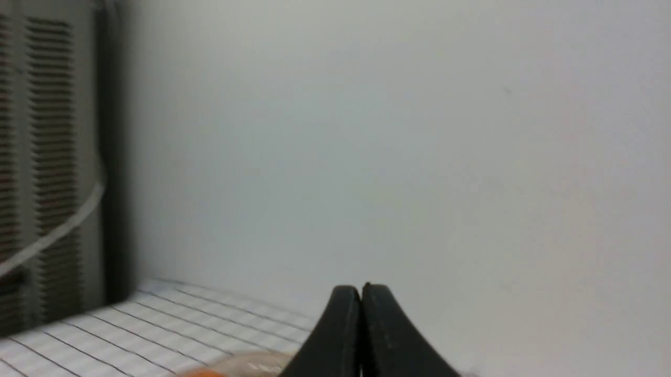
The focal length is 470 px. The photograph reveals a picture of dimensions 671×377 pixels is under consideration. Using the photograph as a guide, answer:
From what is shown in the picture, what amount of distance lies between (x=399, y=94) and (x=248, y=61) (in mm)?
213

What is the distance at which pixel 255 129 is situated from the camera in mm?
611

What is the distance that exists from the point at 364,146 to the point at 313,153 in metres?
0.07

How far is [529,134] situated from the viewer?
44.0 cm

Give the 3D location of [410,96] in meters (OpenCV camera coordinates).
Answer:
(0.078, -0.100, 0.495)

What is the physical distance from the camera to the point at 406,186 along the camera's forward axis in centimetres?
51.4

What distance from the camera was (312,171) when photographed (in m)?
0.58

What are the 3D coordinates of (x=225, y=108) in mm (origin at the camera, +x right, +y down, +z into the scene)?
(-146, -112, 633)

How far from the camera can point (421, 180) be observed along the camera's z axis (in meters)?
0.50

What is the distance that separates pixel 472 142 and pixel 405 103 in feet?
0.27

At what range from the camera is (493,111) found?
0.45 metres

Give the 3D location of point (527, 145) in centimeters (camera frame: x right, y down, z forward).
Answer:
(17.8, -4.4, 44.3)

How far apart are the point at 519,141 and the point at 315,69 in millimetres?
240

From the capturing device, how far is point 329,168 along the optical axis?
0.56m

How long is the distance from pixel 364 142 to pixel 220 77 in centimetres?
22.9

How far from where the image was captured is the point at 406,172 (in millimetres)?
511

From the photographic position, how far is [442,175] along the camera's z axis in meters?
0.49

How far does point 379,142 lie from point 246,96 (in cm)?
19.9
